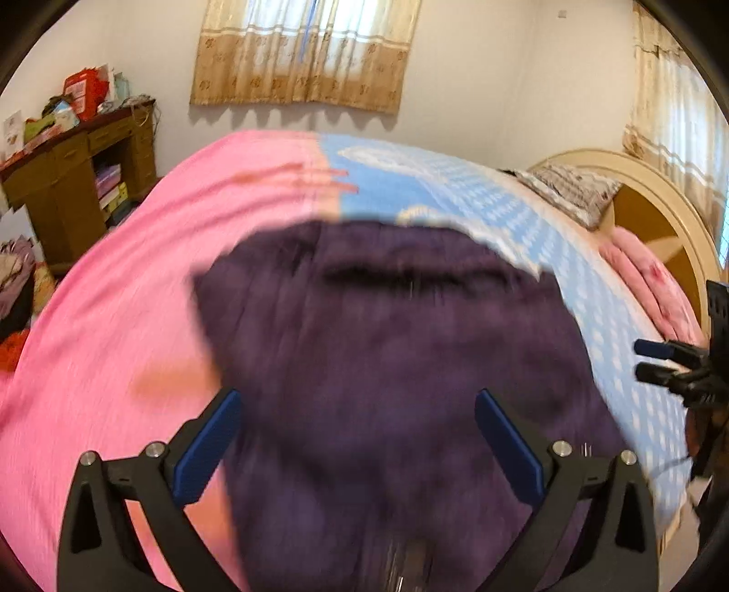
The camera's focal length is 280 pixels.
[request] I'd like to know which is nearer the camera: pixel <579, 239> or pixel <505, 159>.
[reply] pixel <579, 239>
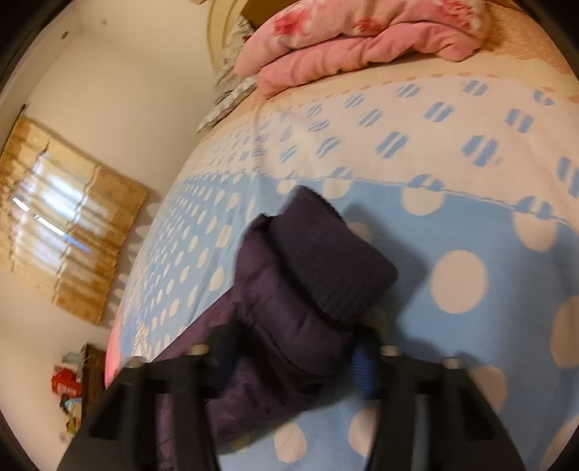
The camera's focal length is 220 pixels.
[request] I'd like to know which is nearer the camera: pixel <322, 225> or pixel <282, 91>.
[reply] pixel <322, 225>
